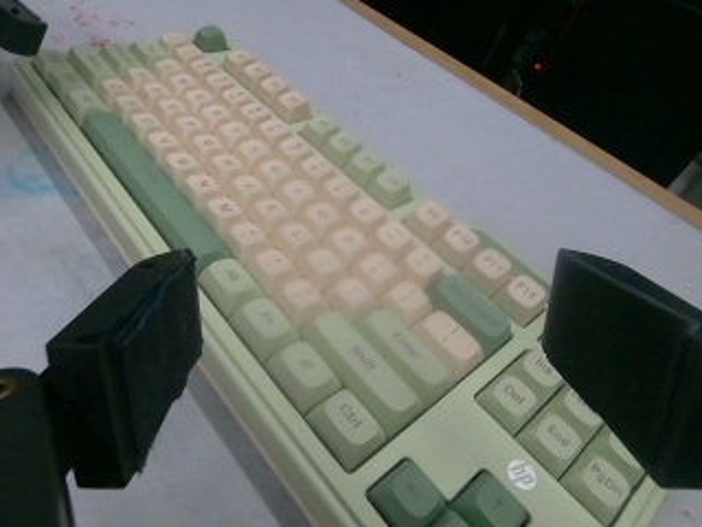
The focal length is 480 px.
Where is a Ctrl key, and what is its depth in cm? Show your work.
Pixel: (341, 420)
Edges: (324, 400), (368, 455)
Apparent size = sqrt((368 - 324)^2 + (455 - 400)^2) = 70 px
True size ≈ 2.2 cm
Depth = focal length * true size / apparent size = 480 * 2.2 / 70 = 15.1 cm
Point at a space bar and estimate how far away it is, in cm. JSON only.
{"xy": [183, 227], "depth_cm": 19.9}
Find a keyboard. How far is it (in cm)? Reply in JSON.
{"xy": [411, 413], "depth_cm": 16.4}
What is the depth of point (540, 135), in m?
0.434
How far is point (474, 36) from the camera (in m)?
1.676
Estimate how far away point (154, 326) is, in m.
0.076
